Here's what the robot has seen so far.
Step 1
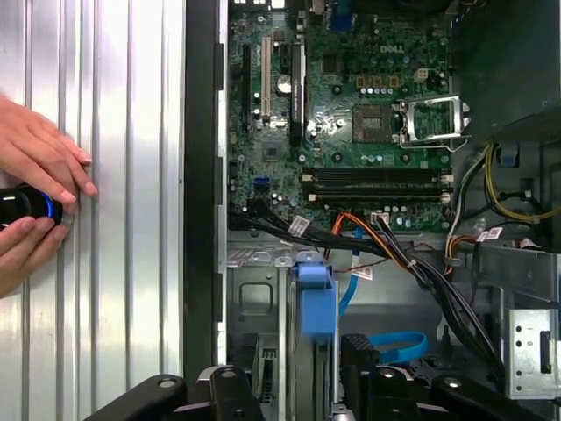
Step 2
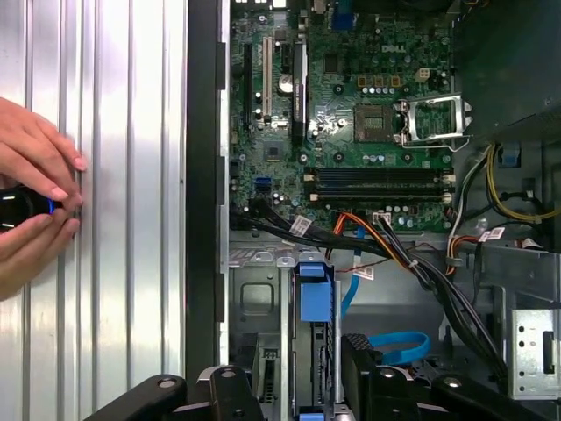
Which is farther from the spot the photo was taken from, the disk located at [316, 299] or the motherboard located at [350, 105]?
the motherboard
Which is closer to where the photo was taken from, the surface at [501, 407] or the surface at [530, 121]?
the surface at [501, 407]
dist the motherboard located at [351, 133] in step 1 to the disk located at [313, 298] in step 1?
22.0 centimeters
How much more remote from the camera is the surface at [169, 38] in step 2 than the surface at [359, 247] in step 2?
8.0 centimeters
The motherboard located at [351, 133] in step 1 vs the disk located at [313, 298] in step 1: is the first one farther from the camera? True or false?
true
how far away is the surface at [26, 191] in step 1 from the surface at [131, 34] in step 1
21.2 centimeters
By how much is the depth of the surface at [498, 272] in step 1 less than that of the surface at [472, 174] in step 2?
7.4 centimeters
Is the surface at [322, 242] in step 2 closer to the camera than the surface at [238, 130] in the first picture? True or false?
true
